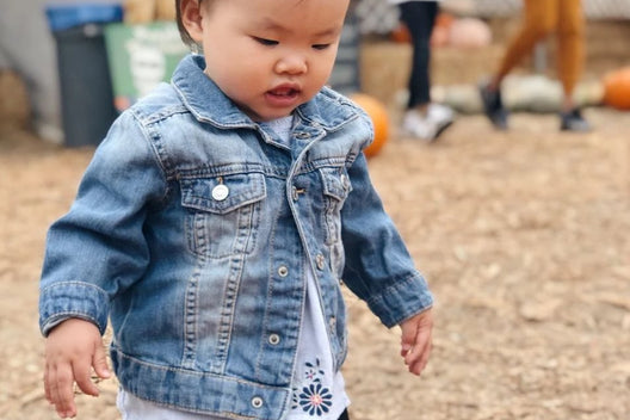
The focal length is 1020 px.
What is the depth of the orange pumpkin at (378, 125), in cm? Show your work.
Opposite edges: (359, 92), (376, 156)
True span ~ 37.1 cm
Span in pixels = sqrt((376 - 359)**2 + (156 - 92)**2) = 66 px
Depth = focal length * true span / span in pixels = 1020 * 37.1 / 66 = 573.4 cm
